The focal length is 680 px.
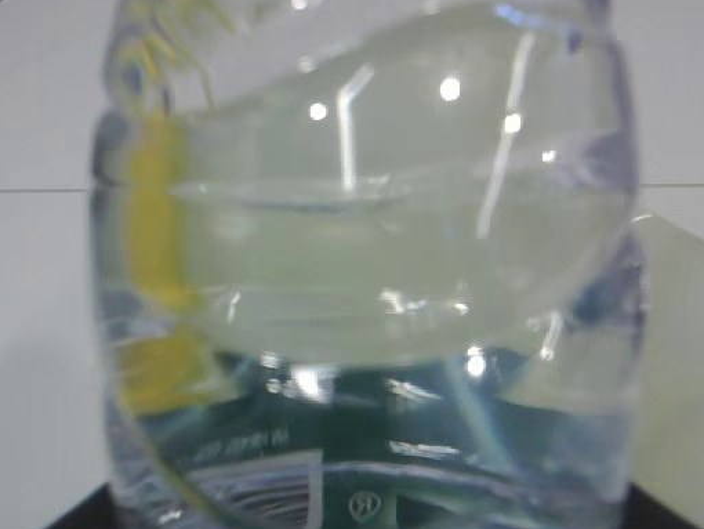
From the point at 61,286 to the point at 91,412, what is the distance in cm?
8.8

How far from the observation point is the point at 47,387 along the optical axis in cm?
27.8

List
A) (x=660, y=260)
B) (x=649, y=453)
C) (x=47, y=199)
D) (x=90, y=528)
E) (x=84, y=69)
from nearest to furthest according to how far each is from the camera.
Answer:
(x=90, y=528)
(x=649, y=453)
(x=660, y=260)
(x=47, y=199)
(x=84, y=69)

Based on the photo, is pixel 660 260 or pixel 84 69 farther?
pixel 84 69

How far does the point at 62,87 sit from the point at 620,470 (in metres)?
0.47

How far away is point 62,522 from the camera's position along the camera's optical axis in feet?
0.26

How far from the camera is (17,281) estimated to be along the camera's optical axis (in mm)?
334

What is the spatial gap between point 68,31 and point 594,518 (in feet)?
2.15

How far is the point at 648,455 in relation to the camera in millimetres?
253

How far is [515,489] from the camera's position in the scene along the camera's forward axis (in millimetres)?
106

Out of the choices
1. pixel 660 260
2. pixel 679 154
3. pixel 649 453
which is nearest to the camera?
pixel 649 453

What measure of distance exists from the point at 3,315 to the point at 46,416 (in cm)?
7.2

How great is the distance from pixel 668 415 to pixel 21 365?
0.26m

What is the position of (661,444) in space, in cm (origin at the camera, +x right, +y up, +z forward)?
(11.6, -6.7, 25.7)

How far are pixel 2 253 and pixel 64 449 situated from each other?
0.14 metres

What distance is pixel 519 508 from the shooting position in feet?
0.34

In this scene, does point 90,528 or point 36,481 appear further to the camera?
point 36,481

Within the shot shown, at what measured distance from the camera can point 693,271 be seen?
344mm

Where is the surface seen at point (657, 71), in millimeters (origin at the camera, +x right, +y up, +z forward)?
(250, 158, 558)

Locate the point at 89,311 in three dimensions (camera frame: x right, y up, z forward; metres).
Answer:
(-0.122, -0.022, 0.316)

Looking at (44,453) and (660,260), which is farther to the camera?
(660,260)

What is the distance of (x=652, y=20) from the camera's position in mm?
664

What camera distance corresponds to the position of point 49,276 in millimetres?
337
